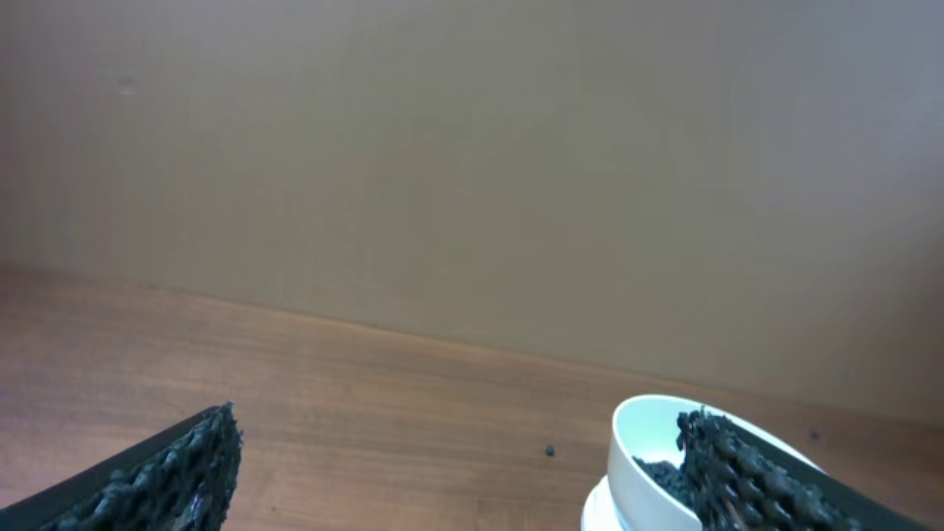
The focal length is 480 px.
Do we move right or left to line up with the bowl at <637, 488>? Right.
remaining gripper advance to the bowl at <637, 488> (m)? Around 0.141 m to go.
